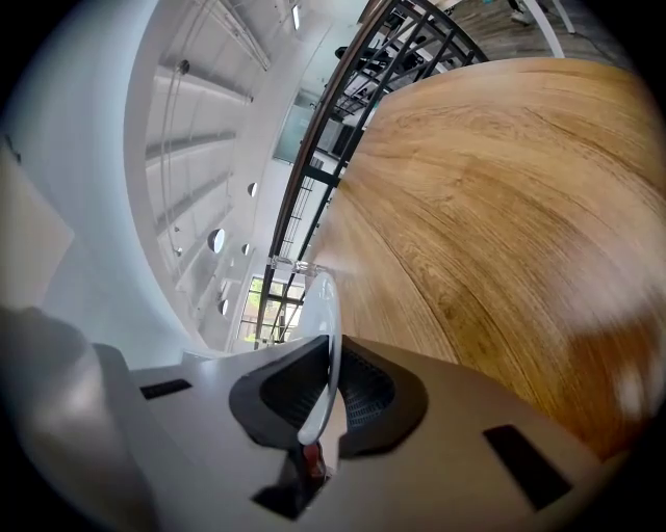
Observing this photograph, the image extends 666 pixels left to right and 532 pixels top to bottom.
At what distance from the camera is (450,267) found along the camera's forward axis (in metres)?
0.18

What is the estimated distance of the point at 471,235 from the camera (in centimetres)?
16.1

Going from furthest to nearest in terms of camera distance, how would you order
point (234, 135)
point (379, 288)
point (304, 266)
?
1. point (234, 135)
2. point (304, 266)
3. point (379, 288)

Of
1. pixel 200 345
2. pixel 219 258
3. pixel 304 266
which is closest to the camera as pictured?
pixel 304 266

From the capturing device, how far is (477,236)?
0.15 meters

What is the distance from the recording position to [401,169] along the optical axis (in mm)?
318

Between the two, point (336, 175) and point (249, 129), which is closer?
point (336, 175)

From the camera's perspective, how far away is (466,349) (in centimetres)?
13.3

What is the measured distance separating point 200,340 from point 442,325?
12.480 ft

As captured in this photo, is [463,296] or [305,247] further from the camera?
[305,247]

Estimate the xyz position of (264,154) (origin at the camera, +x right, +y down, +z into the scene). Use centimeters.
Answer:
(-210.9, -335.5, 411.8)

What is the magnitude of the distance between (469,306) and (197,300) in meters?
5.44

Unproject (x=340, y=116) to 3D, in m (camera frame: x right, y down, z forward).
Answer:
(0.258, -4.504, 3.845)

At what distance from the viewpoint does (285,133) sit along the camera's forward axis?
4.04 m

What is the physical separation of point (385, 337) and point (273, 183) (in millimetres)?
5694

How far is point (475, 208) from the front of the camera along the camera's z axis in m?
0.16

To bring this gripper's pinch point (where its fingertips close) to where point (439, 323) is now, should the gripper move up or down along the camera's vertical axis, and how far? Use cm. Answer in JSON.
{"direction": "down", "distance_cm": 2.9}

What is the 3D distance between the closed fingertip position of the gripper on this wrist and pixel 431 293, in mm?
174

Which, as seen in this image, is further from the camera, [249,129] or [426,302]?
[249,129]

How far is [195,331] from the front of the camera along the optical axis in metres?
2.16

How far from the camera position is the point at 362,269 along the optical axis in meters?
0.37

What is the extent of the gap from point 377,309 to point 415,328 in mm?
95

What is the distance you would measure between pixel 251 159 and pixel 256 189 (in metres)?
1.01

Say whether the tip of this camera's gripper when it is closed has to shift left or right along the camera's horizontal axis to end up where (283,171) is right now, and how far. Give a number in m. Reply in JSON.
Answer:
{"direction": "left", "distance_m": 1.596}

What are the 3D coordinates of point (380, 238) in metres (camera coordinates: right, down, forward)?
(0.107, -0.052, 0.339)

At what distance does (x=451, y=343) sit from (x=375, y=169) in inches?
18.52

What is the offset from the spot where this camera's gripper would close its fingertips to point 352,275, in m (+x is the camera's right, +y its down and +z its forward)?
(0.059, -0.015, 0.305)
